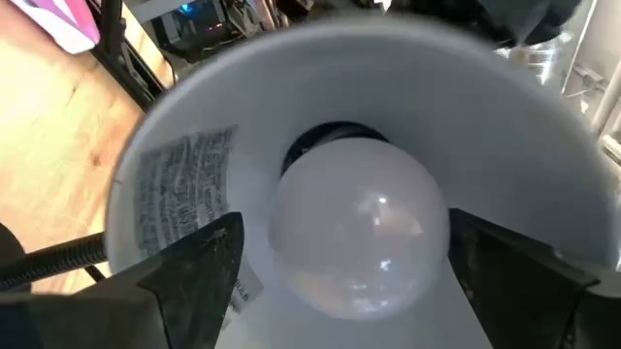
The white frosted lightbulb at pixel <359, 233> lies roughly 2 centimetres from the fingertips.
